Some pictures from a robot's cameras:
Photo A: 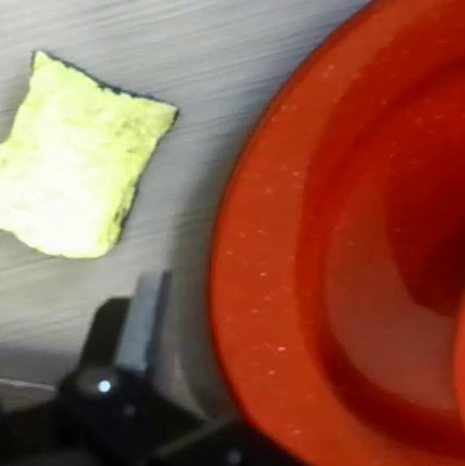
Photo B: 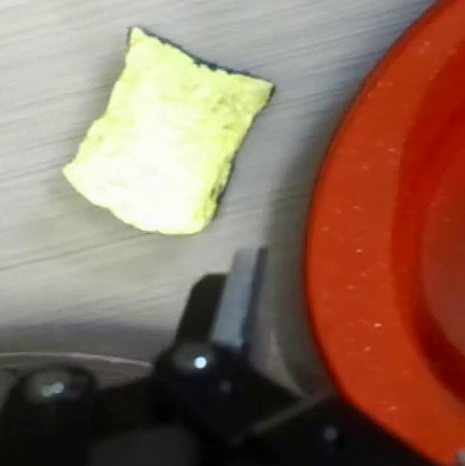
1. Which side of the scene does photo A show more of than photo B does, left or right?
right
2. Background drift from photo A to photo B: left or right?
right
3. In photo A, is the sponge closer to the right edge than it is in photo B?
no
